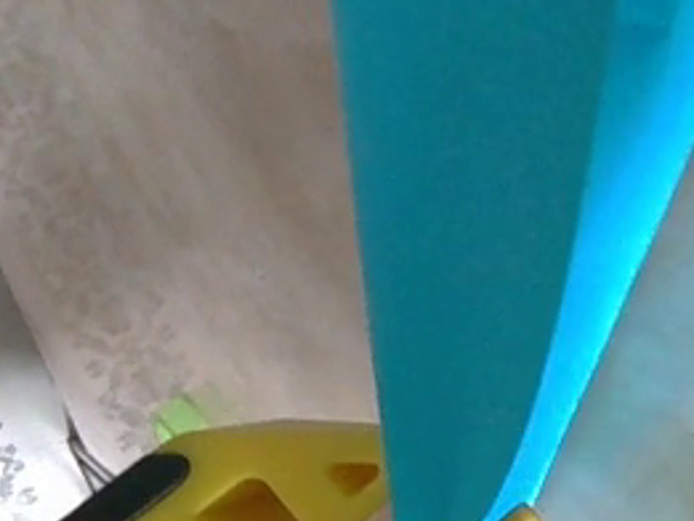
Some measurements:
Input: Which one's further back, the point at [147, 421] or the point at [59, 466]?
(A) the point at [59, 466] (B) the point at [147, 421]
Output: A
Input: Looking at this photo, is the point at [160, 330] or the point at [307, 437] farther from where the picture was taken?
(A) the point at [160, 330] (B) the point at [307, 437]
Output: A
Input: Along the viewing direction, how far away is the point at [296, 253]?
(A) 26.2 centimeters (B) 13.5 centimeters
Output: A
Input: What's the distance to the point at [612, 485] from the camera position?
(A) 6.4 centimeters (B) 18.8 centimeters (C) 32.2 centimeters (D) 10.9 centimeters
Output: B
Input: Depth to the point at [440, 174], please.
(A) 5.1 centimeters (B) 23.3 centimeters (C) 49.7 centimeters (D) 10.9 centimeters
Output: D
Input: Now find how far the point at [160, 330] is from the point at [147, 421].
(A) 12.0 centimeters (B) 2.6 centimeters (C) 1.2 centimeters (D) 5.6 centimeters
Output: A
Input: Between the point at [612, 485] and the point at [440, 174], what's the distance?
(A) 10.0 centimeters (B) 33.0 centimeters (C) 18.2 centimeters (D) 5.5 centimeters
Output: A
